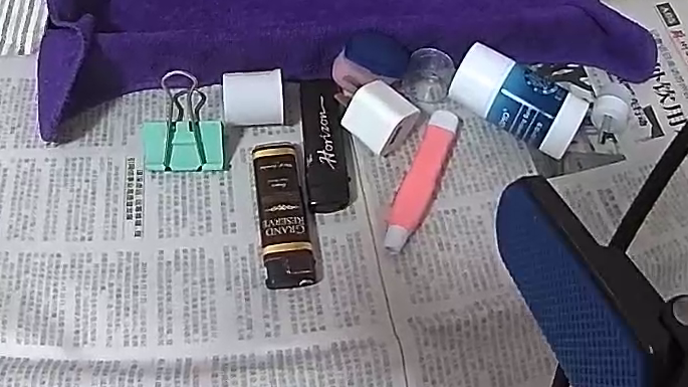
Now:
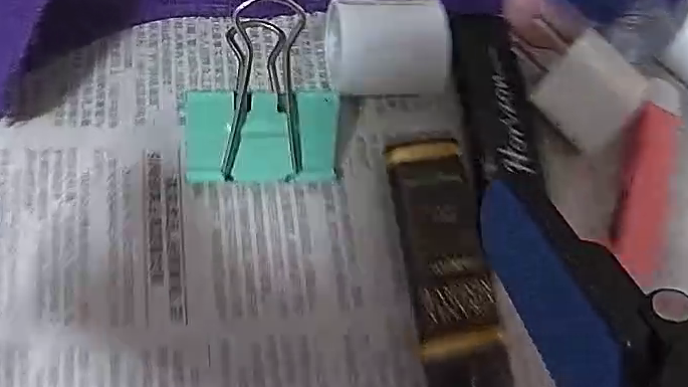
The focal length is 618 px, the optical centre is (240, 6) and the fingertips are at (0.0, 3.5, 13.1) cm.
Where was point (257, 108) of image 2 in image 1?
[180, 131]
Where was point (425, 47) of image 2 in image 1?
[269, 98]
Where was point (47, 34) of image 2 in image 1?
[73, 101]
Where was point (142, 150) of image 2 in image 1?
[125, 156]
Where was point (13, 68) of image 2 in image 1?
[55, 119]
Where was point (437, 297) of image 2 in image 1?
[271, 224]
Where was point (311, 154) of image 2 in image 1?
[210, 155]
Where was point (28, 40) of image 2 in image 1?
[63, 104]
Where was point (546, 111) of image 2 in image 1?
[351, 130]
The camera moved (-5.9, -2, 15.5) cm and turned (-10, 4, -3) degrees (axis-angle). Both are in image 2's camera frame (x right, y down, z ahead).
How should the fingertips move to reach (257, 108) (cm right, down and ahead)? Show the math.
Same point in image 1: (180, 131)
Lens distortion: small
With the camera's turn undone = (180, 131) rotated by (10, -4, 3) degrees = (134, 18)
Parallax in x = 134 - 257 = -123 px
Pixels from centre = 134 - 240 = -106 px
Depth = (focal length * move right - pixels from centre * move ahead) / parallax = (618 * (-5.9) - (-106) * 15.5) / (-123) = (-3646.2 - (-1643)) / (-123) = -2003.2 / (-123) = 16.3 cm
Right of the camera = (x - centre x) * depth / focal length = (257 - 240) * 16.3 / 618 = 0.4 cm
Down from the camera = (y - centre y) * depth / focal length = (108 - 6) * 16.3 / 618 = 2.7 cm
From the fingertips = (right, down, depth) - fingertips = (0.4, 2.7, 16.3) - (0.0, 3.5, 13.1) = (0.4, -0.8, 3.2) cm
Is that point where the fingertips would close? no
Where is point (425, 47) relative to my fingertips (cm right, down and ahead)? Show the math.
Same point in image 1: (269, 98)
Lens distortion: small
With the camera's turn undone = (269, 98) rotated by (10, -4, 3) degrees = (224, -10)
Parallax in x = 224 - 425 = -201 px
Pixels from centre = 224 - 240 = -16 px
Depth = (focal length * move right - pixels from centre * move ahead) / parallax = (618 * (-5.9) - (-16) * 15.5) / (-201) = (-3646.2 - (-248)) / (-201) = -3398.2 / (-201) = 16.9 cm
Right of the camera ≈ 5.2 cm
Down from the camera ≈ 1.2 cm
From the fingertips = (right, down, depth) - fingertips = (5.2, 1.2, 16.9) - (0.0, 3.5, 13.1) = (5.2, -2.3, 3.8) cm
Is that point where the fingertips would close? no
